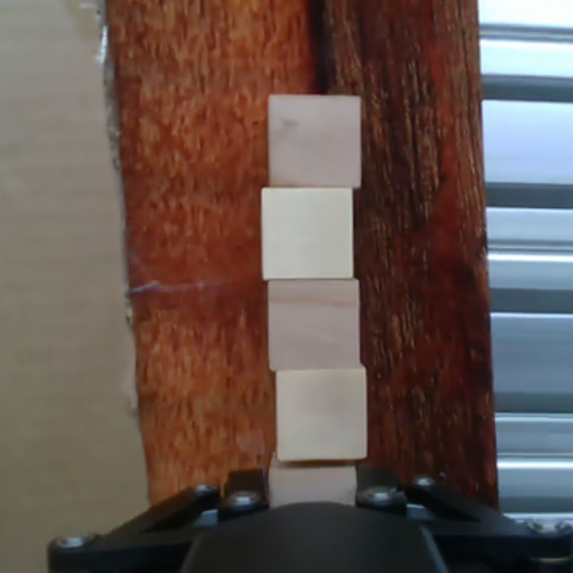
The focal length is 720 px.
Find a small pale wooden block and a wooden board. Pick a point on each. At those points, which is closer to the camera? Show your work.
Small pale wooden block: at (314, 121), depth ≈ 23.1 cm
Wooden board: at (400, 46), depth ≈ 26.1 cm
Compare the depths: 23.1 < 26.1
Answer: small pale wooden block
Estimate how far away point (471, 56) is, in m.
0.264
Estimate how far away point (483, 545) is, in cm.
13.2
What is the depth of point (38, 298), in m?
0.248
